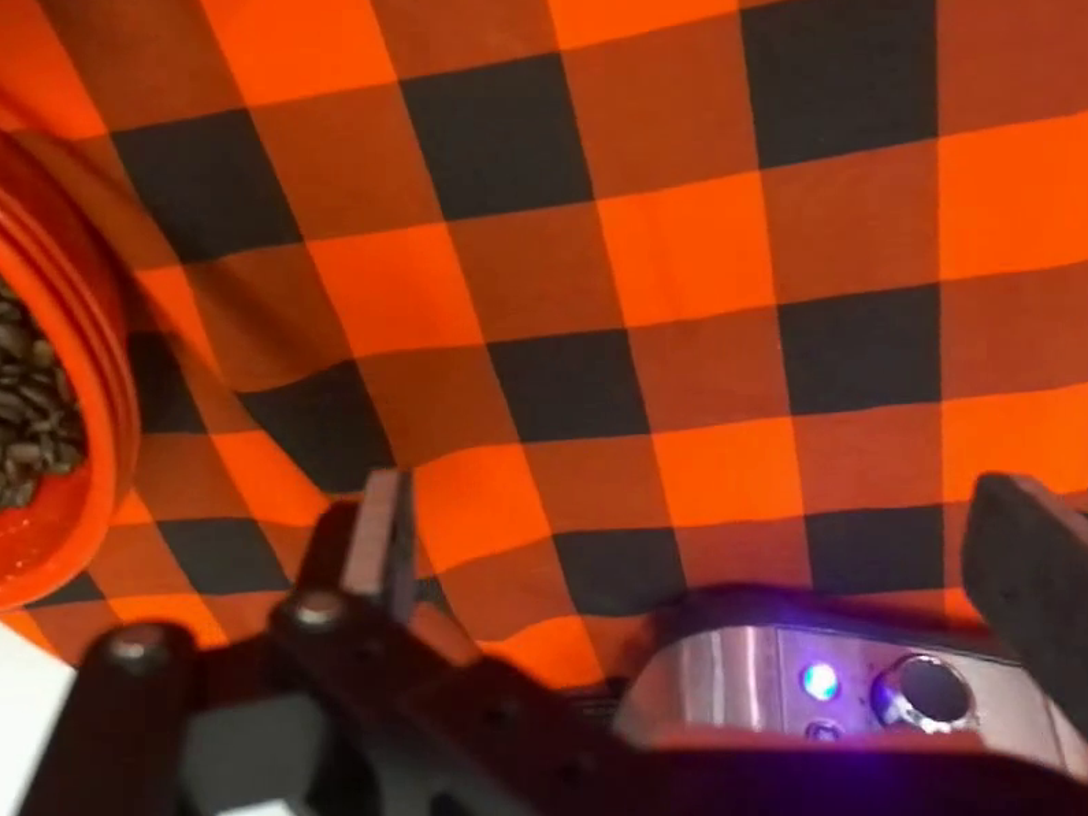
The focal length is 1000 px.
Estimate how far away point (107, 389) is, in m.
0.240
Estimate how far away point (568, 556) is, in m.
0.324
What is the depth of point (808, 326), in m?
0.260
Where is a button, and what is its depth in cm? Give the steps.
Pixel: (924, 703)
Edge pixels: (872, 694), (970, 694)
Size in pixels = 970 - 872 = 98 px
True size ≈ 2.7 cm
Distance from the camera = focal length × true size / size in pixels = 1000 × 2.7 / 98 = 27.6 cm
